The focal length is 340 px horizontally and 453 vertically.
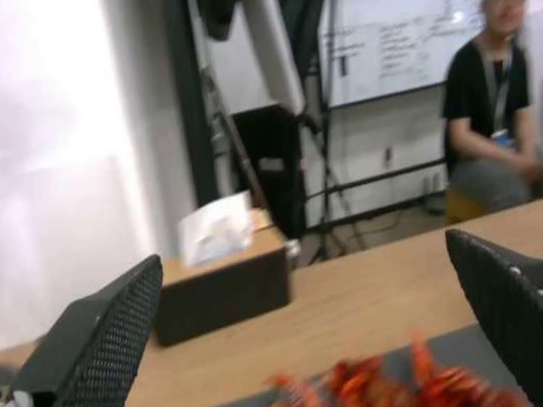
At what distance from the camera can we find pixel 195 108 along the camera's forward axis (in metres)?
0.693

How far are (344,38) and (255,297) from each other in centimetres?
206.0

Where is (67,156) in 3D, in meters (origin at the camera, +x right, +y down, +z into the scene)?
(-0.326, -0.056, 0.546)

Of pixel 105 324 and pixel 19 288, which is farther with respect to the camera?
pixel 19 288

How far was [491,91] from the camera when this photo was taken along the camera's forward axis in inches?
65.92

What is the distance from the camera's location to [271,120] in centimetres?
257.0

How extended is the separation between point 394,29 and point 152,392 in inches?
93.83

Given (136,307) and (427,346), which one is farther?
(427,346)

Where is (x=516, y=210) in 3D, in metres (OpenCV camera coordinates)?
(0.512, 0.011, 0.708)

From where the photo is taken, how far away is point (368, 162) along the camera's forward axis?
2.693 meters

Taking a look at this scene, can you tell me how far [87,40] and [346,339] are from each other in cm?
50.7

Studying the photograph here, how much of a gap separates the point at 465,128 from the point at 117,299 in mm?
1929

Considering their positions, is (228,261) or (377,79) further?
(377,79)

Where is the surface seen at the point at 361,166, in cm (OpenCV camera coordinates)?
(70.1, -21.2, 269.5)

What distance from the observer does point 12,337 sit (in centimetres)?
58.7

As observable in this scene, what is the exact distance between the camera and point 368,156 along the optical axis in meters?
2.682

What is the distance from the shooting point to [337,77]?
7.772 feet

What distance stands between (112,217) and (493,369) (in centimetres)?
53.9

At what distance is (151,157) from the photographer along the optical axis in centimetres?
67.4

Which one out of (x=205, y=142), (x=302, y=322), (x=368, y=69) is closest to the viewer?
(x=302, y=322)

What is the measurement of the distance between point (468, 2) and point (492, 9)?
35.67 inches

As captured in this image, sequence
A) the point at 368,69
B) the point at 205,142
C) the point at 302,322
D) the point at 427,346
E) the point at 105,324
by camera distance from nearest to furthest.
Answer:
1. the point at 105,324
2. the point at 427,346
3. the point at 302,322
4. the point at 205,142
5. the point at 368,69

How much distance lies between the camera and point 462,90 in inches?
67.35
